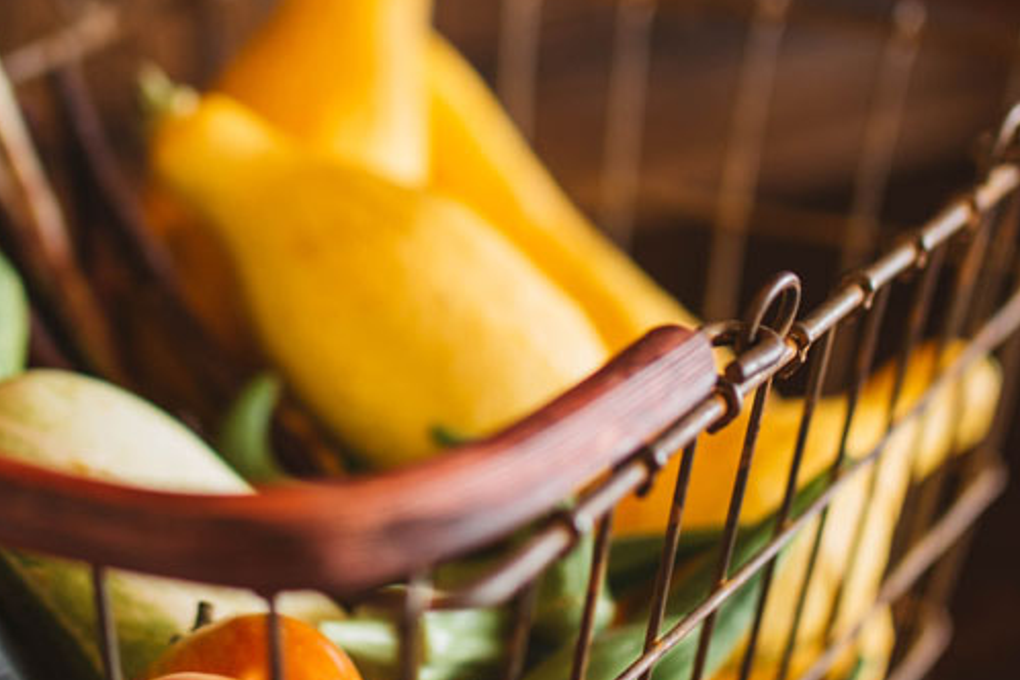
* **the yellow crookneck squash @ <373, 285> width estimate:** 58mm
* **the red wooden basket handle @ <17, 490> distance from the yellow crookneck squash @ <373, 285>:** 268mm
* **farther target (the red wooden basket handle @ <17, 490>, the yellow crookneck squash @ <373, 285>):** the yellow crookneck squash
